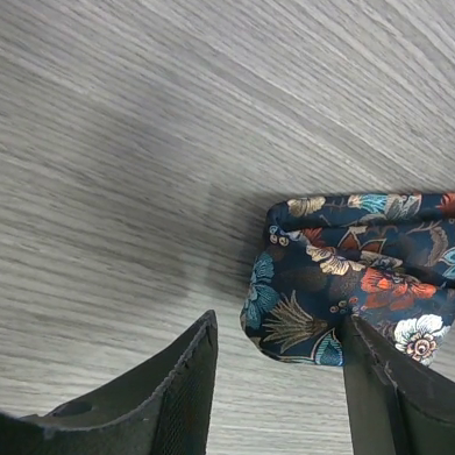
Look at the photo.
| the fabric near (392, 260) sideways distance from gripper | right: 0.043 meters |
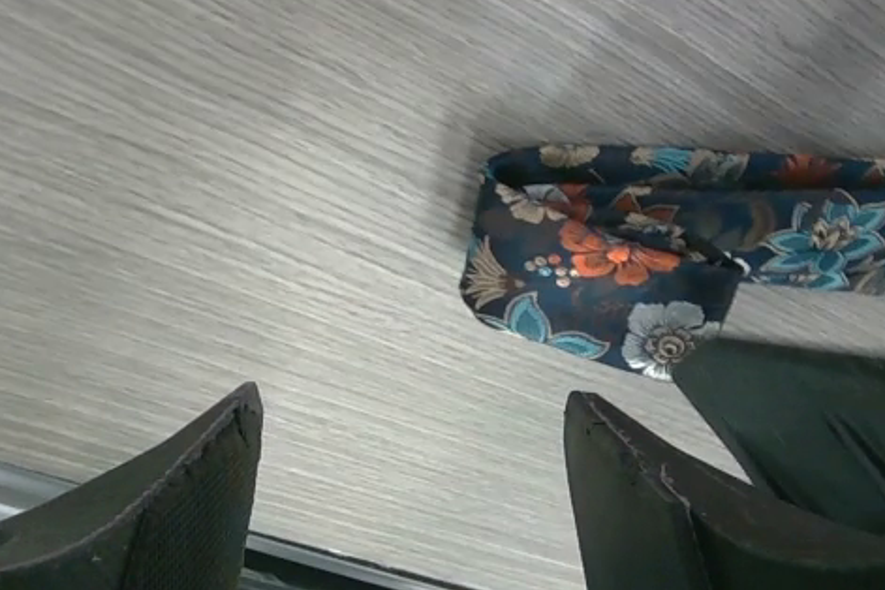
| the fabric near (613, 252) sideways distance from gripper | right: 0.051 meters |
